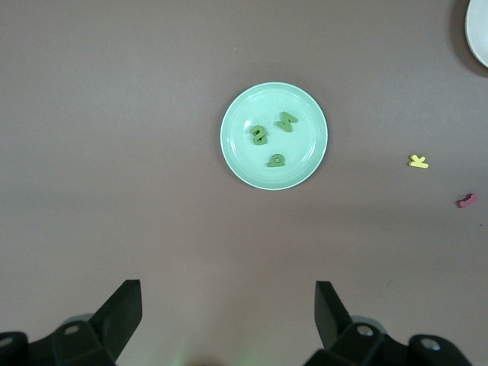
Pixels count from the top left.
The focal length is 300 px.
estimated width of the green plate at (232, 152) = 20.0 centimetres
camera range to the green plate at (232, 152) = 57.3 centimetres
